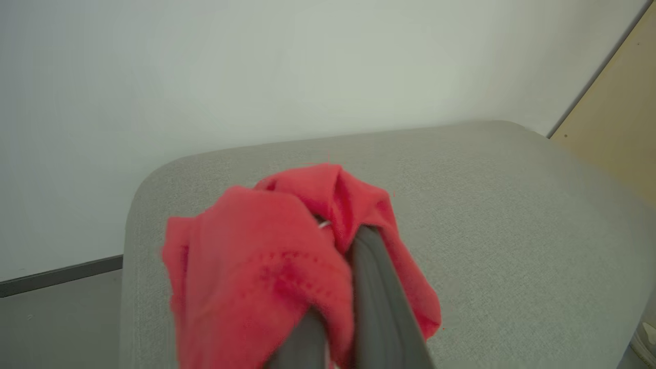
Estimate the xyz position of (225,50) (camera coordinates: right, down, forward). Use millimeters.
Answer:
(-146, -185, 357)

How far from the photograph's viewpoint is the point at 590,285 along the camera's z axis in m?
0.333

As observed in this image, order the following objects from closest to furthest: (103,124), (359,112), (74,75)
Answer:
(74,75) → (103,124) → (359,112)

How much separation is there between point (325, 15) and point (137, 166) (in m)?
0.403

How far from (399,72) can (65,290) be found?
747mm

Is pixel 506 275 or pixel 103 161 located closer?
pixel 506 275

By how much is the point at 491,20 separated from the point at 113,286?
2.858 ft

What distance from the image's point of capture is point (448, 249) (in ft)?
1.091

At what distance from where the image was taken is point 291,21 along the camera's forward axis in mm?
358

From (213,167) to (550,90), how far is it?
89.1 centimetres

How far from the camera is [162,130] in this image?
410 millimetres

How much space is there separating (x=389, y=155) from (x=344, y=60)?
0.598ft

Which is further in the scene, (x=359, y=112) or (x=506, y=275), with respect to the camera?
(x=359, y=112)

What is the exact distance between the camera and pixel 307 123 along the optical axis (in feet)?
1.621

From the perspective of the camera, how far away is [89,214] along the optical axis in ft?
1.573

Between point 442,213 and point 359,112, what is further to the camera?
point 359,112

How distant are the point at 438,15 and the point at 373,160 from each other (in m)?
0.264

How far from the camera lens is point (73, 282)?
460 mm

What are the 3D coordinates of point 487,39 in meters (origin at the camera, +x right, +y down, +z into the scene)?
(0.313, -0.280, 0.491)

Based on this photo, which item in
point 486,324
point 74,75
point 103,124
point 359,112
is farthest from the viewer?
point 359,112

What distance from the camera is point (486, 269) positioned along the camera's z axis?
320mm

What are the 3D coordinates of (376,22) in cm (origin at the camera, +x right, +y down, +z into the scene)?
(7.5, -24.9, 39.6)

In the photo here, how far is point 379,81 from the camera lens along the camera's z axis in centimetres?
48.2
